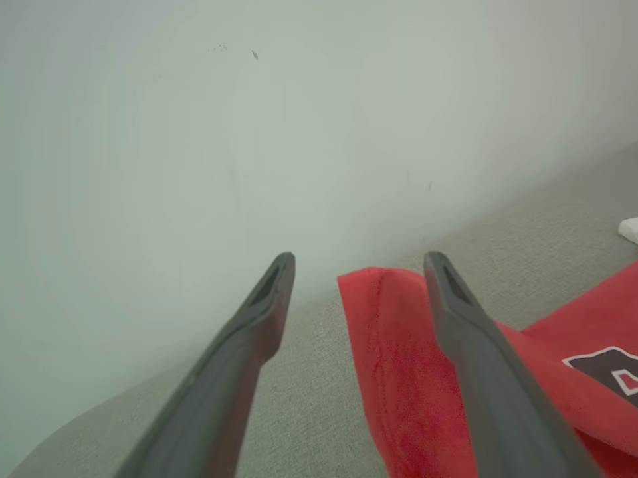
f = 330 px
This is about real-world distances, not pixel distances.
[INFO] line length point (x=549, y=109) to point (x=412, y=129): 11 inches
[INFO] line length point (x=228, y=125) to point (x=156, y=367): 15 inches
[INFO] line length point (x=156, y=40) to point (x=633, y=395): 20 inches
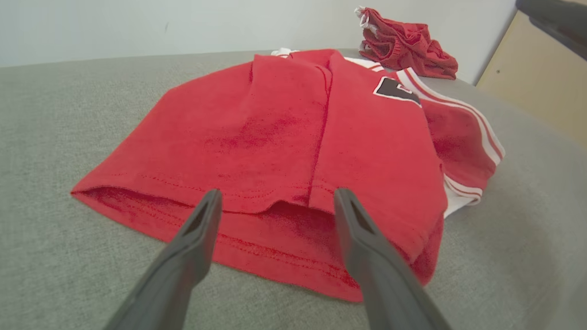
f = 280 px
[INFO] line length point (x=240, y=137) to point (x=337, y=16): 25 inches
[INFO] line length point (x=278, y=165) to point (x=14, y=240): 6 inches
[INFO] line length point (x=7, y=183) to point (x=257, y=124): 7 inches
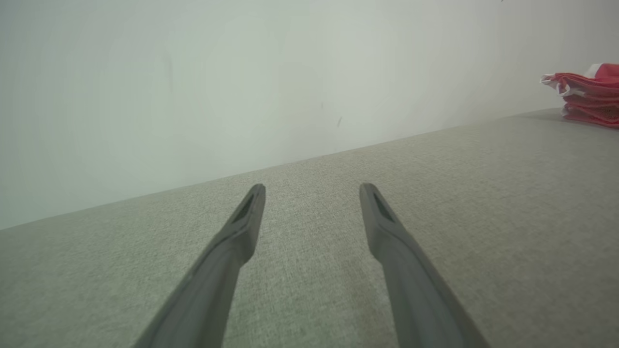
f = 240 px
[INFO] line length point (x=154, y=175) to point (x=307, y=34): 14 inches
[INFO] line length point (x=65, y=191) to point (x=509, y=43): 38 inches
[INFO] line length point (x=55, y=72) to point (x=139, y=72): 4 inches
